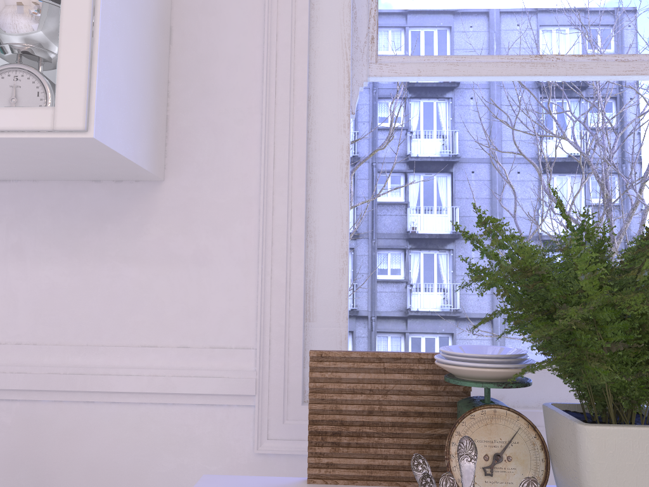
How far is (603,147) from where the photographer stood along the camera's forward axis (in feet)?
10.2

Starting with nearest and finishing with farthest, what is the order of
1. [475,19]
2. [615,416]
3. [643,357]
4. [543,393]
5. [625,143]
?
[643,357]
[615,416]
[543,393]
[475,19]
[625,143]

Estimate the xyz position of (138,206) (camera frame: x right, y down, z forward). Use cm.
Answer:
(-46, -9, 140)

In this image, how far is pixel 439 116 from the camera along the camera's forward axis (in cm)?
478

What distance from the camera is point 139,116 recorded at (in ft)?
4.04

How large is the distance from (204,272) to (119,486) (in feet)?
1.79

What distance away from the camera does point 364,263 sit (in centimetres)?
470

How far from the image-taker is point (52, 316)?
1.38 metres

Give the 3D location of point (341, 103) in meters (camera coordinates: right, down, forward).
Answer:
(0.04, -0.36, 1.43)

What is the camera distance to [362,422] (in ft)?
3.36

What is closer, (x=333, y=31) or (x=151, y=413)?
(x=151, y=413)

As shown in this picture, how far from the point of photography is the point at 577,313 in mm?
729

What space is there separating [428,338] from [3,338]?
366cm

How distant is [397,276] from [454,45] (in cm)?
324

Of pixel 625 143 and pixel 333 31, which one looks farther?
pixel 625 143

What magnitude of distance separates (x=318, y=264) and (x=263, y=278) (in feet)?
0.47

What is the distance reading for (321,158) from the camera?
1423 mm

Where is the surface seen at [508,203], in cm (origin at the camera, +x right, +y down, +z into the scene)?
(153, -34, 468)

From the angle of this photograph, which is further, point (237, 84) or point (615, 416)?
point (237, 84)

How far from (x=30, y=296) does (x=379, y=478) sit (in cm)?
95

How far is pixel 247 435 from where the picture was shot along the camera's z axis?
1333 millimetres

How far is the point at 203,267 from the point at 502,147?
3.90 m

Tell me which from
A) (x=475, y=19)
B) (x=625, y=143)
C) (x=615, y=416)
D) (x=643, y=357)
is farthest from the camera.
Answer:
(x=625, y=143)
